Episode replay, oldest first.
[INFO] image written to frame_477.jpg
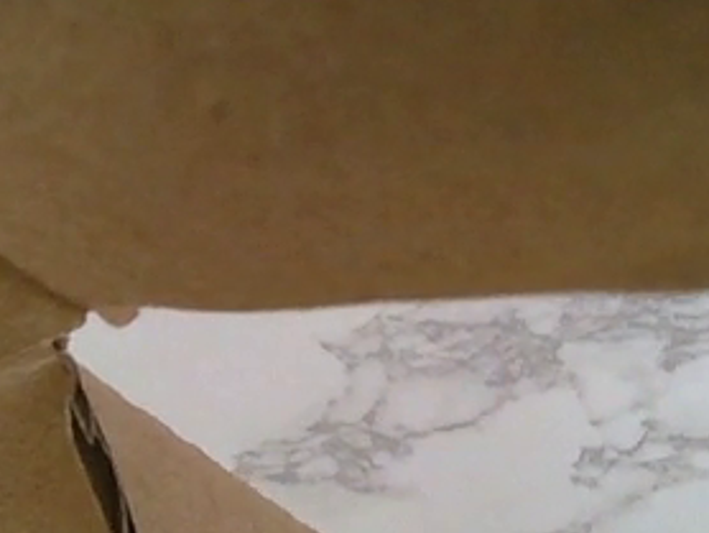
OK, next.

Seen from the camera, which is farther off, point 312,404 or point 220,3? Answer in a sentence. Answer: In terms of distance to the camera, between point 312,404 and point 220,3 the larger belongs to point 312,404.
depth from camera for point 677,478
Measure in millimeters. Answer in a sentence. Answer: In this image, the depth of point 677,478 is roughly 269 mm.
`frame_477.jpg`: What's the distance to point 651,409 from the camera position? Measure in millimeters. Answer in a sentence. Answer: Seen from the camera, point 651,409 lies at a depth of 283 mm.
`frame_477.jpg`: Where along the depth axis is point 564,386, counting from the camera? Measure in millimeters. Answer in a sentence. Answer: The distance from the camera to point 564,386 is 298 mm.
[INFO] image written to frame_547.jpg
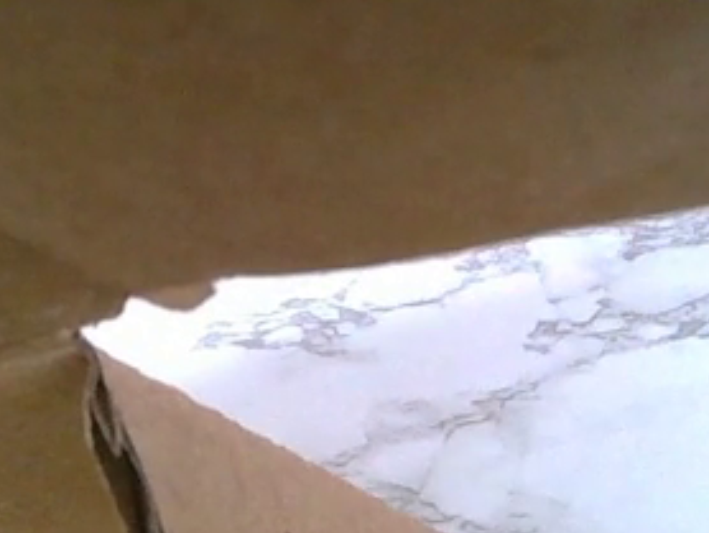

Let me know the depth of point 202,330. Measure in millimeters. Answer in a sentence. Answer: From the lens, point 202,330 is about 347 mm away.
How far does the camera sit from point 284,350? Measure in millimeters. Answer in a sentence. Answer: The camera is separated from point 284,350 by 326 mm.
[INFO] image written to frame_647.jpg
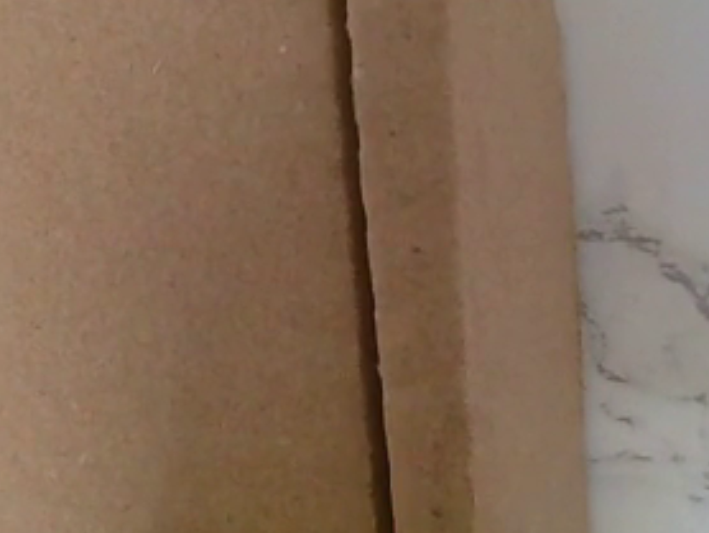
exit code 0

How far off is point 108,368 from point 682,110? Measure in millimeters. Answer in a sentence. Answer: The actual distance between point 682,110 and point 108,368 is close to 71 mm.
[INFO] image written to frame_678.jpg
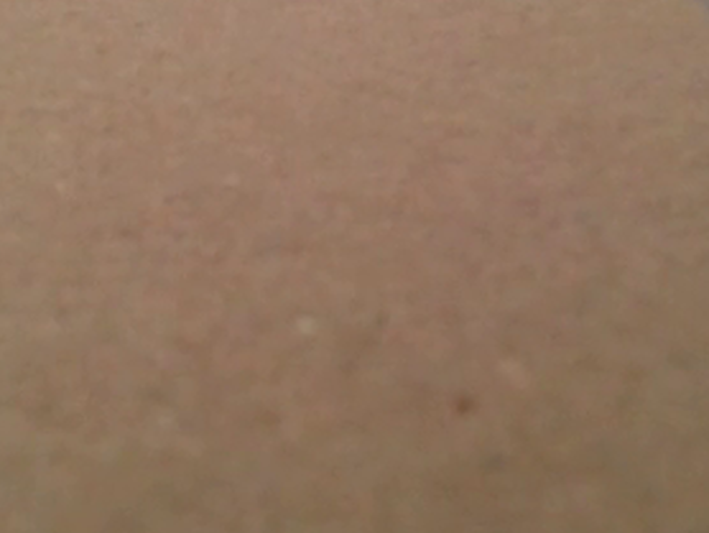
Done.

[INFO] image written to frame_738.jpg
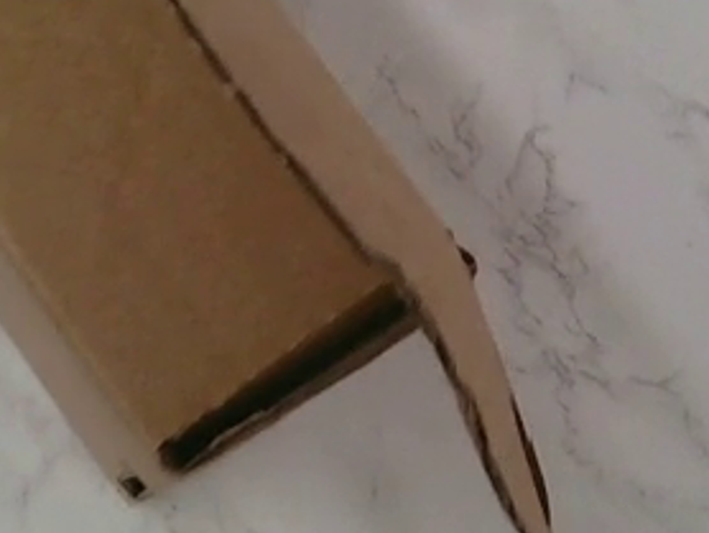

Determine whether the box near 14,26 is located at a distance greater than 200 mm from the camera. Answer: no
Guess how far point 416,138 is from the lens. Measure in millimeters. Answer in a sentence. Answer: The distance between the lens and point 416,138 is 325 mm.
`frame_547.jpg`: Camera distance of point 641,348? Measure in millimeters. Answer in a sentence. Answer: Point 641,348 has a depth from the camera of 276 mm.
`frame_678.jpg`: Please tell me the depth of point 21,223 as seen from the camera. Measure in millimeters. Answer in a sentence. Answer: From the lens, point 21,223 is about 70 mm away.
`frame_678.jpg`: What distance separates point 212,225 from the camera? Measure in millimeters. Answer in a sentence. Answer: Point 212,225 is at a depth of 70 mm.
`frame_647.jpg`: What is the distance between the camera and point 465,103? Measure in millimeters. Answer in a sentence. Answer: The z-distance from the camera to point 465,103 is 88 mm.
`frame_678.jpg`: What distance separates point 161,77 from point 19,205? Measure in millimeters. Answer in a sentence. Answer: Going straight from point 161,77 to point 19,205 covers 23 mm.
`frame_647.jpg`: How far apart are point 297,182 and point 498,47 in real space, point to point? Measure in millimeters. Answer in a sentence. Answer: The actual distance between point 297,182 and point 498,47 is close to 24 mm.
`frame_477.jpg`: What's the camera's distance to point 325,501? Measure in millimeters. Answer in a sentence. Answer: Along the camera's viewing axis, point 325,501 is 313 mm out.
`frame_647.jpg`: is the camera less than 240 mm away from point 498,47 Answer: yes
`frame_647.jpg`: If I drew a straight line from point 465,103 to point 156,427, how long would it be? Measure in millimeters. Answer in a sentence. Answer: Taking depth into account, point 465,103 and point 156,427 are 44 mm apart.
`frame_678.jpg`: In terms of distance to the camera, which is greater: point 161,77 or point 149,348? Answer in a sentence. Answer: Of the pair point 161,77 and point 149,348, the one farther out is point 161,77.
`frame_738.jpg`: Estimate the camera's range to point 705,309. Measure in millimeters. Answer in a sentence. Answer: The range from the camera to point 705,309 is 339 mm.
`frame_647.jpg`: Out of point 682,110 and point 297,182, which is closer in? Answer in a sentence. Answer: Looking at point 682,110 and point 297,182, what sits nearer the lens is point 297,182.
